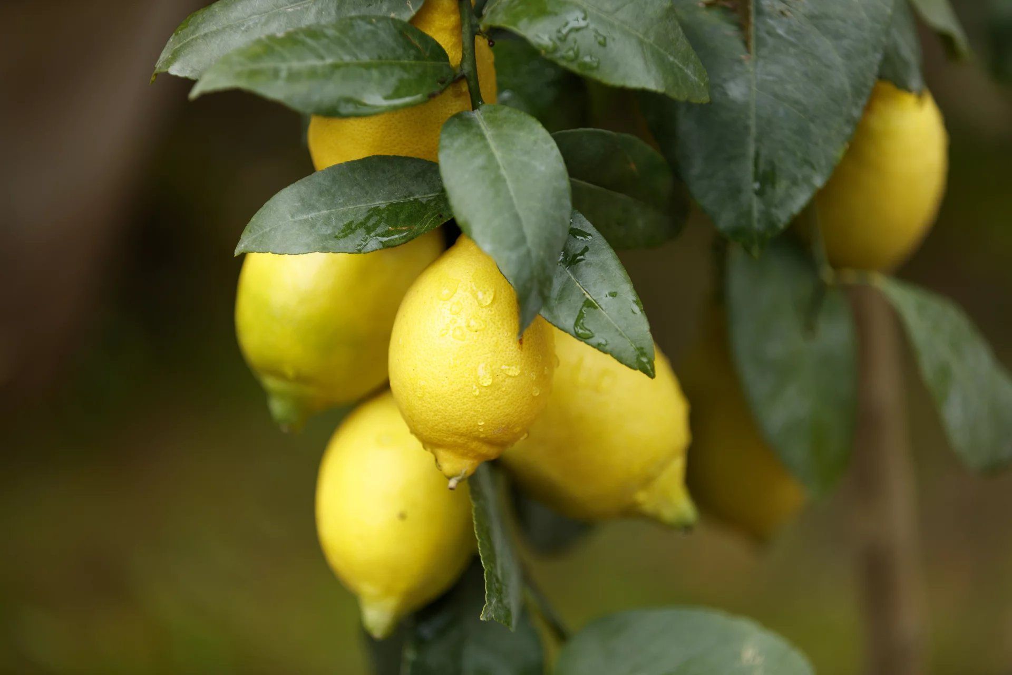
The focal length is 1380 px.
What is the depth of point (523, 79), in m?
0.53
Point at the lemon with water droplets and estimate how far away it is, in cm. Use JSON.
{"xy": [467, 362], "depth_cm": 44.4}
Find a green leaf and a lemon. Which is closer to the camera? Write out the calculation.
Green leaf: pixel (338, 67), depth ≈ 41.6 cm
Lemon: pixel (389, 517), depth ≈ 52.8 cm
Compare the depths: 41.6 < 52.8
Answer: green leaf
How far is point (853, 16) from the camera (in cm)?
49.9
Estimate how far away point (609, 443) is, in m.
0.54
